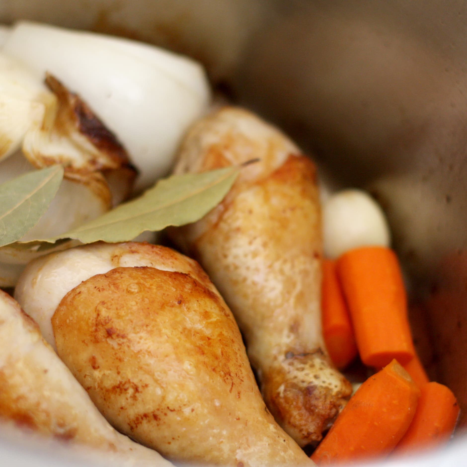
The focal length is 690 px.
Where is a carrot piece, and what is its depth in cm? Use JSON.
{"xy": [376, 304], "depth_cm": 23.7}
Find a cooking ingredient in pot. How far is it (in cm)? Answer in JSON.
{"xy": [268, 263], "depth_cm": 22.4}
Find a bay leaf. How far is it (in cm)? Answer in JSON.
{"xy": [157, 208], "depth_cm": 22.1}
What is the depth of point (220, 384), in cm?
18.9
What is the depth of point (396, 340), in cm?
22.7
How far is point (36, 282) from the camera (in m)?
0.198
